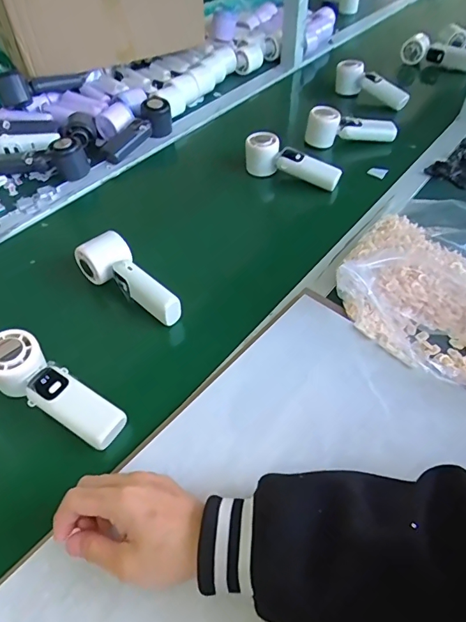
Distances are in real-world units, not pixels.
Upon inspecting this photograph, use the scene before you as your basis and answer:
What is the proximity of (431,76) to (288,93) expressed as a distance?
349mm

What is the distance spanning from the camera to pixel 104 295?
23.41 inches

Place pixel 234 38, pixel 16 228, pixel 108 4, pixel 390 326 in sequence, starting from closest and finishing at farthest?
pixel 390 326 → pixel 16 228 → pixel 108 4 → pixel 234 38

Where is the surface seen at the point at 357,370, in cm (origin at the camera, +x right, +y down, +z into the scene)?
(13.6, 6.4, 47.5)

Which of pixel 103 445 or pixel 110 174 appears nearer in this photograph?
pixel 103 445

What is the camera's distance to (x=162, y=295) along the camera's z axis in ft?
1.722

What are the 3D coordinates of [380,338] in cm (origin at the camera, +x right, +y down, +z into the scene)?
(17.2, 3.2, 50.7)

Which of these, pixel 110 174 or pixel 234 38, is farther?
pixel 234 38

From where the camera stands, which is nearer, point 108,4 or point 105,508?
point 105,508

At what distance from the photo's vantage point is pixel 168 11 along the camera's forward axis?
93.9 cm

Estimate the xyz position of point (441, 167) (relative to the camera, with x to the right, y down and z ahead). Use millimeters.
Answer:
(357, -245, 745)

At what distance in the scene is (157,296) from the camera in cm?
52.6

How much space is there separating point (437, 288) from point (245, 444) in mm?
304

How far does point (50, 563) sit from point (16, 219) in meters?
0.507

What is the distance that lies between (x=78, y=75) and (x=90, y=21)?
3.93 inches

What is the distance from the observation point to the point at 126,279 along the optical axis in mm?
543

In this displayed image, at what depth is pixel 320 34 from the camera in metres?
1.121

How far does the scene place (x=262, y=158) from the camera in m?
0.738

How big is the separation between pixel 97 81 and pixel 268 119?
16.14 inches

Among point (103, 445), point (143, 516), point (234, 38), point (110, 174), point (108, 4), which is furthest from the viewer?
point (234, 38)

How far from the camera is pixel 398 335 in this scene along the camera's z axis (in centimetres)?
50.7

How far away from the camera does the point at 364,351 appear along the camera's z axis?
0.490 m

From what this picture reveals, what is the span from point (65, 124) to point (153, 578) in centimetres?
76.6
